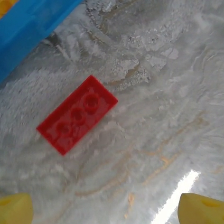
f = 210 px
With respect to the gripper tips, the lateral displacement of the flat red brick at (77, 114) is 2 cm left.
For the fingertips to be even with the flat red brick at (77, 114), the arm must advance 9 cm.
